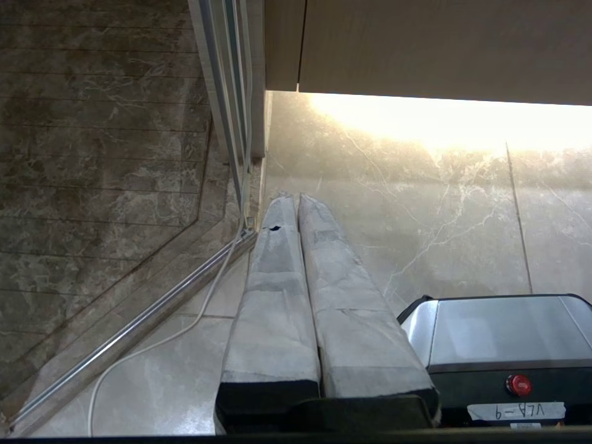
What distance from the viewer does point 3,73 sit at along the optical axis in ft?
2.752

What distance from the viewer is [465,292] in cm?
75.3

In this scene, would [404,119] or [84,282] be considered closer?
[84,282]

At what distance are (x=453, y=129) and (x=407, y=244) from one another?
0.286 meters

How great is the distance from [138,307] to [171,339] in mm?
82

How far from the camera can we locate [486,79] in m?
0.658

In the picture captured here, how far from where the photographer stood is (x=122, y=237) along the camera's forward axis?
72.7 centimetres

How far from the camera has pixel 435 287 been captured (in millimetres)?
755

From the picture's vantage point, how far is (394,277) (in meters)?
0.759

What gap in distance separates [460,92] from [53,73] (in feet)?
2.741

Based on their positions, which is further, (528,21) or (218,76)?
(528,21)

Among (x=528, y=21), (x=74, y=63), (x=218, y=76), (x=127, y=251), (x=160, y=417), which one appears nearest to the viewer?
(x=218, y=76)

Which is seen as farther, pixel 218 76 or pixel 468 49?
pixel 468 49

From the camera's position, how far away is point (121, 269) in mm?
704

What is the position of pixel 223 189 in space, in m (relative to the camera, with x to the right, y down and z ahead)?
(-0.146, -0.064, 0.790)

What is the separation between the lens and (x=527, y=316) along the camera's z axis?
1.798ft

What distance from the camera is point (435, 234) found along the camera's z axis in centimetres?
79.4

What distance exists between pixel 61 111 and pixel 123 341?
513 millimetres

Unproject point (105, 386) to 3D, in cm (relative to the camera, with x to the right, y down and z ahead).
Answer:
(-32.4, 28.0, 64.7)

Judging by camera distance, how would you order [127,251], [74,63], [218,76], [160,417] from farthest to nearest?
[74,63], [127,251], [160,417], [218,76]

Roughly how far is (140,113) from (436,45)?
58.6 centimetres

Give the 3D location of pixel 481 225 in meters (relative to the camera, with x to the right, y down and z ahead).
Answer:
(0.354, 0.007, 0.804)

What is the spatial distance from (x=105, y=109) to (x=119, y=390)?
57.0 cm
